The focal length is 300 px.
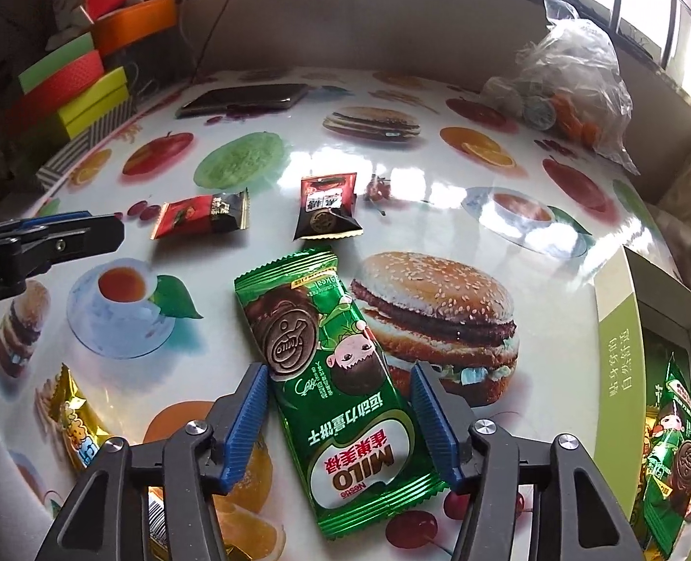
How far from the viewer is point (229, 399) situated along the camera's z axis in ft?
0.287

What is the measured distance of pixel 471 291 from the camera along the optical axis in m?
0.149

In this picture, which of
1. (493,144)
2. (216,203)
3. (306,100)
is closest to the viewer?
(216,203)

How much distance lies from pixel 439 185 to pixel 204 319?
0.177 metres

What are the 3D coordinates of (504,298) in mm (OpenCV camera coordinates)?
(87, 9, 147)

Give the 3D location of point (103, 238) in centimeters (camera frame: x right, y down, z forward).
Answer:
(-11.4, -2.1, 10.6)

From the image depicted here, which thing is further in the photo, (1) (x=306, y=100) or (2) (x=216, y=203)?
(1) (x=306, y=100)

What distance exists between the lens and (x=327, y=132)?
0.812 ft

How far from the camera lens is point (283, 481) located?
0.096 m

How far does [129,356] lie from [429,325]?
0.511ft

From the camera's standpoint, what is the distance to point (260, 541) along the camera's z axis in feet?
0.263

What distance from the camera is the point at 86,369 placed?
11.6 cm

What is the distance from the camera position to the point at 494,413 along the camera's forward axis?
4.38 inches

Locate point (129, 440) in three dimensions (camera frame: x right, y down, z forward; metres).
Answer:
(-0.102, 0.075, 0.099)

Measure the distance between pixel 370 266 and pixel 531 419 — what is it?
114mm

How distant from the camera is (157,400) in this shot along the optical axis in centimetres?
11.2

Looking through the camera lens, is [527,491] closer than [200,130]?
Yes

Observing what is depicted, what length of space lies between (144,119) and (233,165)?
0.892 ft

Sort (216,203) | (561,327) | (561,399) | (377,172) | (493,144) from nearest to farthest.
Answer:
(561,399), (561,327), (216,203), (377,172), (493,144)

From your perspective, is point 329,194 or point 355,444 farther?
point 329,194

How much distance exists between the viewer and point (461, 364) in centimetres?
12.6

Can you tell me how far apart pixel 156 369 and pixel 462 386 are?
0.476ft

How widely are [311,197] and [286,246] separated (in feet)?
0.109
